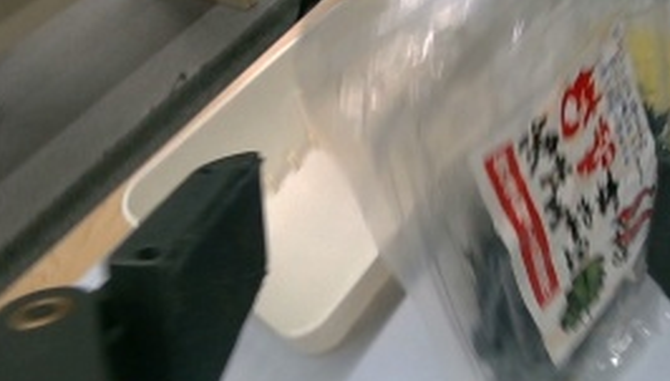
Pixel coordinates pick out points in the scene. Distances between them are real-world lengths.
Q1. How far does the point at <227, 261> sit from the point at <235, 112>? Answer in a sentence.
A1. The distance of the point at <235, 112> from the point at <227, 261> is about 0.310 m.

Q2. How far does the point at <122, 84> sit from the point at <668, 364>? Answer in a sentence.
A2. The distance of the point at <668, 364> from the point at <122, 84> is about 1.629 m.

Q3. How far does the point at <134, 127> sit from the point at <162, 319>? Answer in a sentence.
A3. The distance of the point at <162, 319> from the point at <134, 127> is about 1.546 m.

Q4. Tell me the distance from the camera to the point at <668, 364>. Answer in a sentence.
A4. From the viewpoint of this photo, the point at <668, 364> is 0.286 m away.

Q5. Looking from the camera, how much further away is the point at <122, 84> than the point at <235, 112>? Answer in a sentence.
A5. Relative to the camera, the point at <122, 84> is deeper than the point at <235, 112> by 1.266 m.

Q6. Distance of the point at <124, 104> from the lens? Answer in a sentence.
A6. The camera sees the point at <124, 104> at a depth of 1.589 m.

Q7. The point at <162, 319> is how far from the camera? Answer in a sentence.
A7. The camera sees the point at <162, 319> at a depth of 0.069 m.

